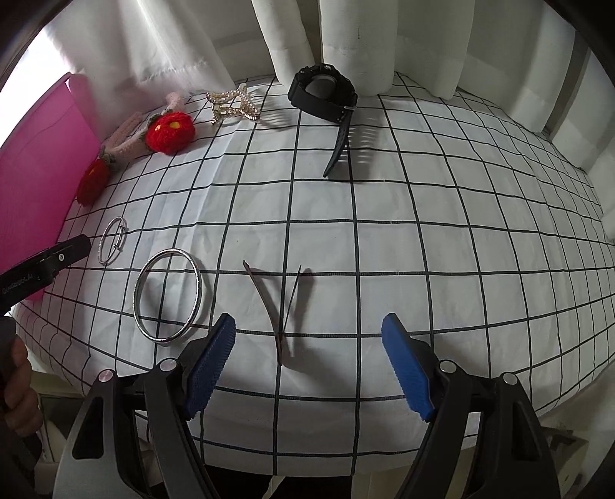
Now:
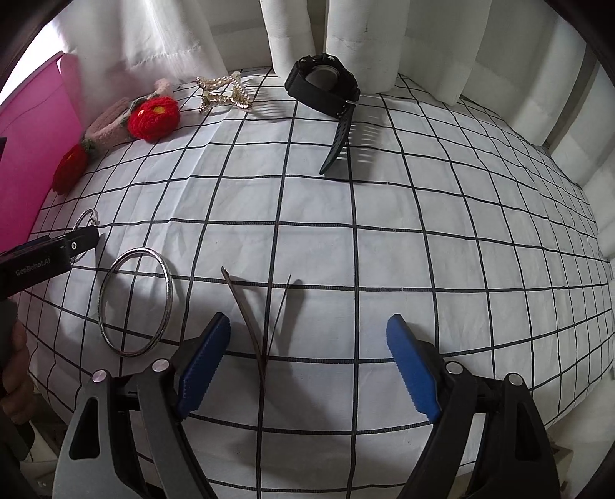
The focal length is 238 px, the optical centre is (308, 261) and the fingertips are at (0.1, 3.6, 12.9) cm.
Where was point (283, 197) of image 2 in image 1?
[293, 199]
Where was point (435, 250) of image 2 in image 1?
[428, 238]
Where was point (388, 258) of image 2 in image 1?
[384, 246]
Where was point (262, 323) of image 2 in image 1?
[279, 306]
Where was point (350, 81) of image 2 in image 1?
[347, 87]
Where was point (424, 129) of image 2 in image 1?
[420, 126]
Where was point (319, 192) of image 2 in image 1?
[323, 193]
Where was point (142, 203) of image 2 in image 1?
[167, 210]
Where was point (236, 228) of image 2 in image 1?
[254, 228]
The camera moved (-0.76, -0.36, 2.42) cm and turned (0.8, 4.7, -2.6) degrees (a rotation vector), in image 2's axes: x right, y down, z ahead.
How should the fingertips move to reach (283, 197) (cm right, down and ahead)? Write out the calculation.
Match in image 1: (293, 199)
Lens distortion: small
Without the rotation = (293, 199) rotated by (-0.8, -4.7, 2.6) degrees = (276, 201)
Disparity in x = 276 - 283 = -7 px, too small to triangulate
Depth ~ 15.1 cm
Right of the camera = (x - centre x) * depth / focal length = (283 - 308) * 15.1 / 238 = -1.6 cm
Down from the camera = (y - centre y) * depth / focal length = (197 - 261) * 15.1 / 238 = -4.1 cm
Offset = (right, down, depth) - fingertips = (-1.6, -4.1, 15.1) - (0.1, 3.6, 12.9) = (-1.7, -7.7, 2.2) cm
Between the fingers? no
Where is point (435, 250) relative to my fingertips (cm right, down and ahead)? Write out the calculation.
Match in image 1: (428, 238)
Lens distortion: large, but it has little effect on this depth
Without the rotation = (428, 238) rotated by (-0.8, -4.7, 2.6) degrees = (405, 247)
Disparity in x = 405 - 435 = -30 px
Pixels from centre = 405 - 308 = 97 px
Depth = (focal length * move right - pixels from centre * move ahead) / disparity = (238 * (-0.76) - 97 * 2.42) / (-30) = (-180.88 - 234.74) / (-30) = -415.62 / (-30) = 13.9 cm
Right of the camera ~ 8.3 cm
Down from the camera ~ -0.7 cm
Offset = (right, down, depth) - fingertips = (8.3, -0.7, 13.9) - (0.1, 3.6, 12.9) = (8.2, -4.3, 1.0) cm
Between the fingers? no
